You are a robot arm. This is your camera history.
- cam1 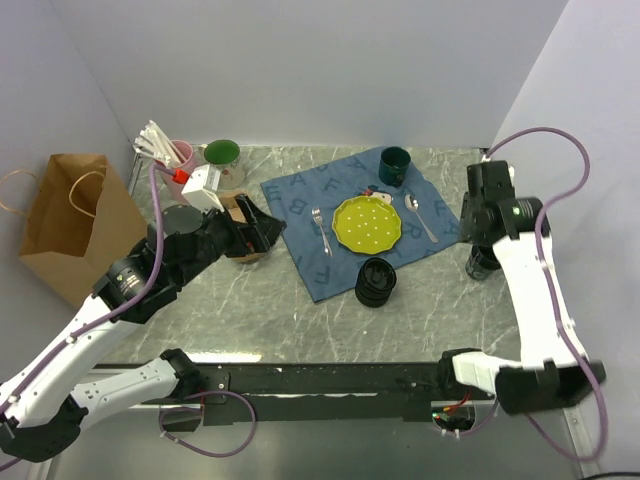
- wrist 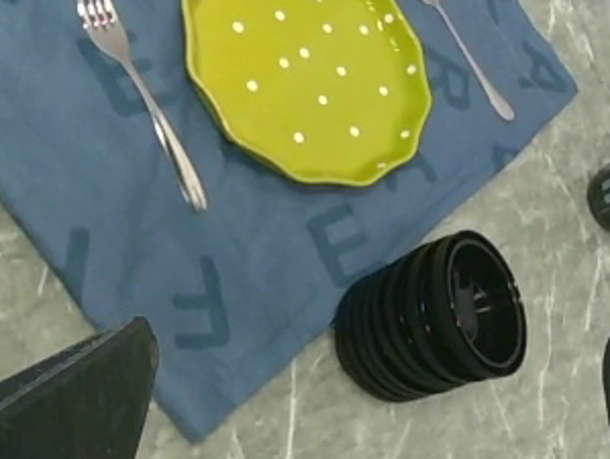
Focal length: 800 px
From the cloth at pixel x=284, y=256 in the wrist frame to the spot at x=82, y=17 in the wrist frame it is 19.3cm.
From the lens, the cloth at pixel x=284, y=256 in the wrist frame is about 53.5cm away.
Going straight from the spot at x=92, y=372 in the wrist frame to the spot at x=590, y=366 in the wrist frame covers 59.7cm.
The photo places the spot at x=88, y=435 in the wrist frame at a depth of 12.5cm.
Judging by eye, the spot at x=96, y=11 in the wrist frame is 51.9cm from the camera.
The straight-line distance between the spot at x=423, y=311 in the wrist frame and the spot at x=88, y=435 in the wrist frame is 34.6cm.
